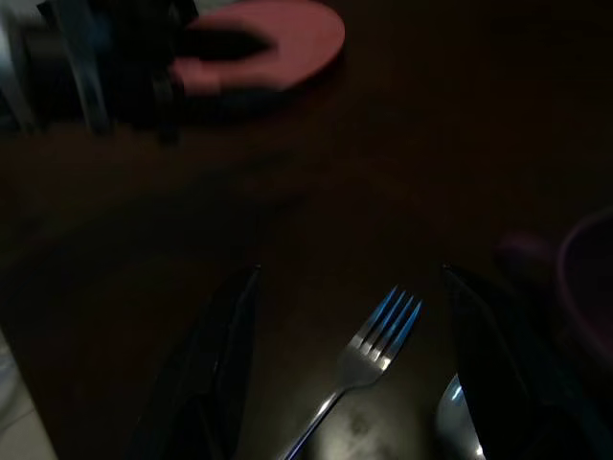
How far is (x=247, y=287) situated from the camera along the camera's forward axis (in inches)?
3.58

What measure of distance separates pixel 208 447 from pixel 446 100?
0.355m

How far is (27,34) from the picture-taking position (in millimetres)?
179

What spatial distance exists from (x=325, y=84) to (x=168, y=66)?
21.8 cm

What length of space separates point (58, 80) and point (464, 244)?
0.243 m

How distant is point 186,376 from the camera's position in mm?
67

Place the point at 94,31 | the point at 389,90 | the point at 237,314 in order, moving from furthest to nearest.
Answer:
the point at 389,90 > the point at 94,31 > the point at 237,314

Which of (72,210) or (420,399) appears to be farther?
(72,210)

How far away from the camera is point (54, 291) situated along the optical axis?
0.263 m

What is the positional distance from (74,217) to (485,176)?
1.046 ft

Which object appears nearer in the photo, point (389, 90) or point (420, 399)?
point (420, 399)

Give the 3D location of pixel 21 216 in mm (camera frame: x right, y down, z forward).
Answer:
(-230, -7, 312)

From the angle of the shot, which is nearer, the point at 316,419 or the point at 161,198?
the point at 316,419

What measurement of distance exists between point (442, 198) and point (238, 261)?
150 millimetres

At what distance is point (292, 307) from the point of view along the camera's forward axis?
0.235 meters

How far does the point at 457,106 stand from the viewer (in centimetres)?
34.3

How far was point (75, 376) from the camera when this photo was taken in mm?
225

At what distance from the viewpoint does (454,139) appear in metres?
0.315

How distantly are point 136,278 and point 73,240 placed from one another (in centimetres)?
7.1

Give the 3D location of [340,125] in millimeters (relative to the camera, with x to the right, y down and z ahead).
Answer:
(31, -89, 346)

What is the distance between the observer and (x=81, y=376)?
0.738 ft

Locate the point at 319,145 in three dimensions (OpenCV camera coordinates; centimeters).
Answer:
(1.2, -6.8, 33.1)

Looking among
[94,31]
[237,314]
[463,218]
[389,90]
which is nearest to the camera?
[237,314]
